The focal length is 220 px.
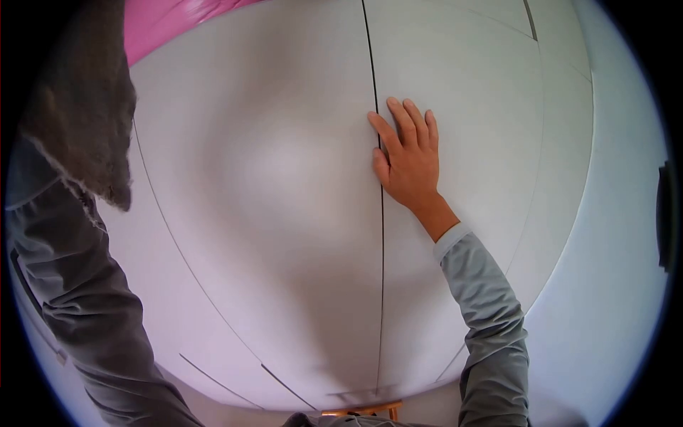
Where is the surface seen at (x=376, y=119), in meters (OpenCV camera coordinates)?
(0.054, -0.138, 0.291)

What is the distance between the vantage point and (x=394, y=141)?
292mm

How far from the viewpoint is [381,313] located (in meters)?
0.533

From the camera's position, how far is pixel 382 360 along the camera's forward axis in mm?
698

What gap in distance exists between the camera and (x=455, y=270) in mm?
280

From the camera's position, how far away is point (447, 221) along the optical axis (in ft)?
1.016

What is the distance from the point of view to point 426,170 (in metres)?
0.313

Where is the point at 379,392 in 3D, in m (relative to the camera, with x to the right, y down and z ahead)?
(0.239, 1.058, 0.976)

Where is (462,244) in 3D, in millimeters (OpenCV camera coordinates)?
(179, 42, 282)

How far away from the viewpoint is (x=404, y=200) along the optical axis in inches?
13.21

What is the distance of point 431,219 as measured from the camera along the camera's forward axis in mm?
319

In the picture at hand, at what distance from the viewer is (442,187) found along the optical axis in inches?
13.46
